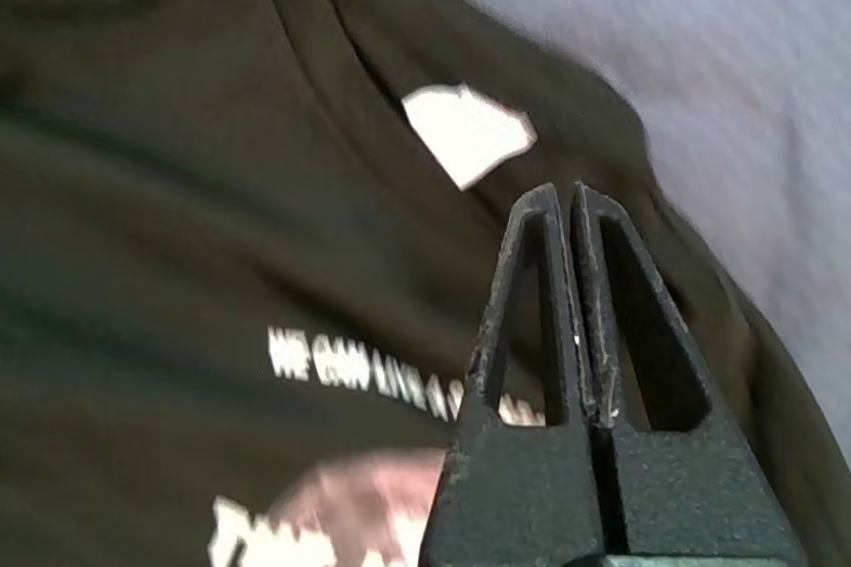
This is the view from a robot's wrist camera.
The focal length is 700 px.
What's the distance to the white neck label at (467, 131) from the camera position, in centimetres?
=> 21
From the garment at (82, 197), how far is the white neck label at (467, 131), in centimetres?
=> 11
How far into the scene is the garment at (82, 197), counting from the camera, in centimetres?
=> 19
